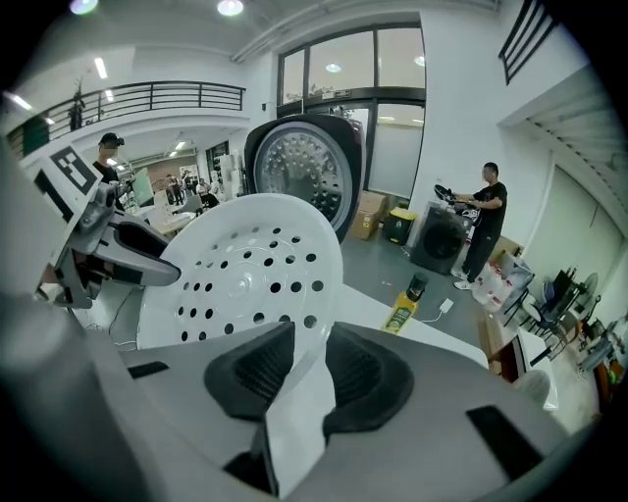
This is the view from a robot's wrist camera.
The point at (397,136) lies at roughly 206.1 cm from the camera.
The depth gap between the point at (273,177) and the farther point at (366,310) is 14.1 cm.
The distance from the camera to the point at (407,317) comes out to 30.0 cm.
